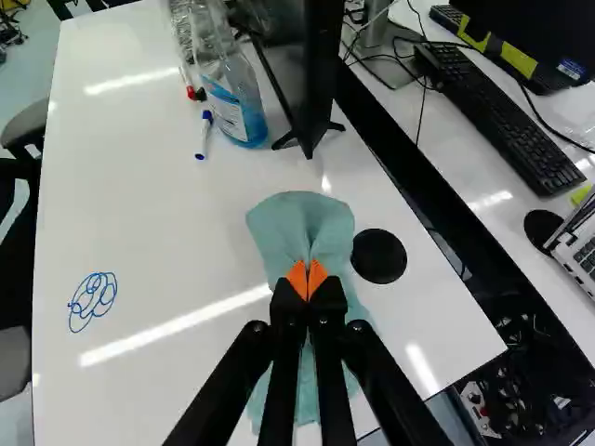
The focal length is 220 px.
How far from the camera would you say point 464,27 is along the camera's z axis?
1.417 feet

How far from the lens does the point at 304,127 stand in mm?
325

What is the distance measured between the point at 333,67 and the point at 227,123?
0.204 metres

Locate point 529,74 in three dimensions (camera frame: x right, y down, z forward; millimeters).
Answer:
(408, -289, 391)

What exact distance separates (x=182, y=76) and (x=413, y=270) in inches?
25.07

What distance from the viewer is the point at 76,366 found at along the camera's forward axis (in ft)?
0.917

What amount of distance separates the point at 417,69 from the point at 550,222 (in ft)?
1.397

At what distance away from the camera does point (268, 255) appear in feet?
0.705

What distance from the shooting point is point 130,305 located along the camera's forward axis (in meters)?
0.312

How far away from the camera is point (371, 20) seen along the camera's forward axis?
1.614 feet

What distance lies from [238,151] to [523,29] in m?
0.510

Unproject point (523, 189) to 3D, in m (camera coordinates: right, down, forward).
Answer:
(0.396, -0.079, 0.399)

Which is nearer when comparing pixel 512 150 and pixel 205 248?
pixel 205 248

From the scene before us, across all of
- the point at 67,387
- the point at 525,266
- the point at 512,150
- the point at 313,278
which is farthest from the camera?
the point at 512,150

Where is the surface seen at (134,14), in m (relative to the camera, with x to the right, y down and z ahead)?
(-0.512, -0.648, 0.630)

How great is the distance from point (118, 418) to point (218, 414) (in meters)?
0.299

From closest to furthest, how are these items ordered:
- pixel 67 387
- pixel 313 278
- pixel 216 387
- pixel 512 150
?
pixel 216 387 < pixel 313 278 < pixel 67 387 < pixel 512 150

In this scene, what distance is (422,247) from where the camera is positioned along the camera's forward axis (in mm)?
354

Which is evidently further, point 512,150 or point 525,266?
point 512,150

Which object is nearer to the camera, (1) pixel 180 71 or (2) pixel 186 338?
(2) pixel 186 338

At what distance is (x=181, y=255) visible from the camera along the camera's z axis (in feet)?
1.123

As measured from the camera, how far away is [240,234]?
0.358 m

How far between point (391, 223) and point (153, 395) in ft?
1.336
